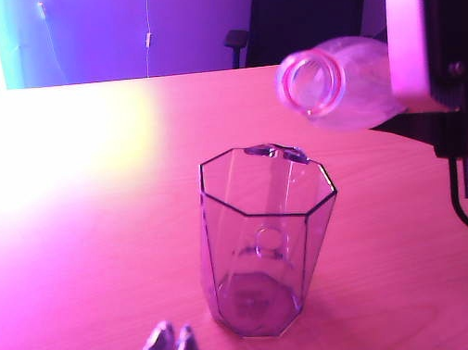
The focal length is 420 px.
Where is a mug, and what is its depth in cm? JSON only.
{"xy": [266, 237], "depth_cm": 22.2}
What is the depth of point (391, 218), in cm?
39.1
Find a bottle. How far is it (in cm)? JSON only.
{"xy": [341, 85], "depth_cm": 21.8}
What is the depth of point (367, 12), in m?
2.161
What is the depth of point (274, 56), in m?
1.818
